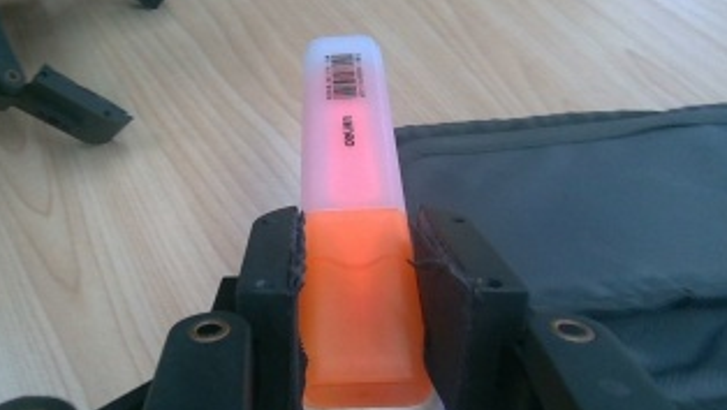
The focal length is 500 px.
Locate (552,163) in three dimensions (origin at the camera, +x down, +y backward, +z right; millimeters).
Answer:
(-16, -205, 73)

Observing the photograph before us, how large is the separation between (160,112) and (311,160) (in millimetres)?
138

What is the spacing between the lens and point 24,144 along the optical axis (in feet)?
0.703

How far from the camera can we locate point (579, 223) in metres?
0.182

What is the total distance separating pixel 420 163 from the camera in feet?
0.663

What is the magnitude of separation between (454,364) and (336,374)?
21 mm

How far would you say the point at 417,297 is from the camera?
0.309ft

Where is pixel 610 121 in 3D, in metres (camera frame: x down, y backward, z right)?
(-0.035, -0.224, 0.103)

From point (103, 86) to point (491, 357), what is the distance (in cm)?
23.2

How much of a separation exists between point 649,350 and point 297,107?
0.556 ft

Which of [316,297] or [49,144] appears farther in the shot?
[49,144]

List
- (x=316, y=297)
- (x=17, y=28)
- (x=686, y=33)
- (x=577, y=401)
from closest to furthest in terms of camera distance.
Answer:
(x=577, y=401), (x=316, y=297), (x=17, y=28), (x=686, y=33)

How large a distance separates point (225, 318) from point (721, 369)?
18.0cm

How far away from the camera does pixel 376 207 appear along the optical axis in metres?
0.109

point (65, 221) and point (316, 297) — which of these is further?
point (65, 221)

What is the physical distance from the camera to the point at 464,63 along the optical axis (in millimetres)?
264

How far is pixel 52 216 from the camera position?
0.196 metres

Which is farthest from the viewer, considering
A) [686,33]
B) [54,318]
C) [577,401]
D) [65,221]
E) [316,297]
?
[686,33]

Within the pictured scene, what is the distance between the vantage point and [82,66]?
0.797ft

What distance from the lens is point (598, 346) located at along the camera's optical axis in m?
0.069

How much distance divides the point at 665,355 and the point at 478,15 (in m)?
0.194

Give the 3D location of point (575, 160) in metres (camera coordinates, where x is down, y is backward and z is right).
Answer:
(-0.017, -0.207, 0.082)

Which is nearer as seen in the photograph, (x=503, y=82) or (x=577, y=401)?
(x=577, y=401)
